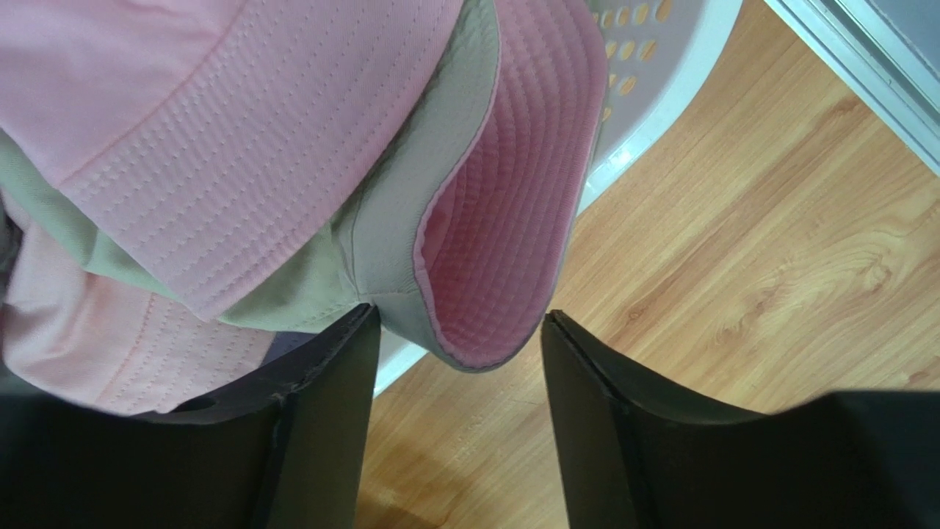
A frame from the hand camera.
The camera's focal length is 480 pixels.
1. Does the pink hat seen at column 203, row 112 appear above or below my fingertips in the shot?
above
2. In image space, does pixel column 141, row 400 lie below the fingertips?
yes
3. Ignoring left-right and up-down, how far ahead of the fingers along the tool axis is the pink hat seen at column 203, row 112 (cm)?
4.7
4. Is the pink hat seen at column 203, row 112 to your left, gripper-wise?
yes
